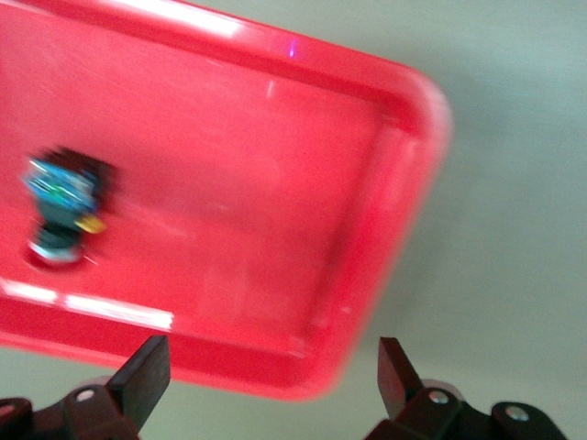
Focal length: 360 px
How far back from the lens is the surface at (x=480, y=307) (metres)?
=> ~0.280 meters.
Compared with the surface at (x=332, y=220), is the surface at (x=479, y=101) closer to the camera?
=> Yep.
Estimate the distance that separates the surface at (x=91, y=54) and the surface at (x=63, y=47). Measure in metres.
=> ~0.015 meters.
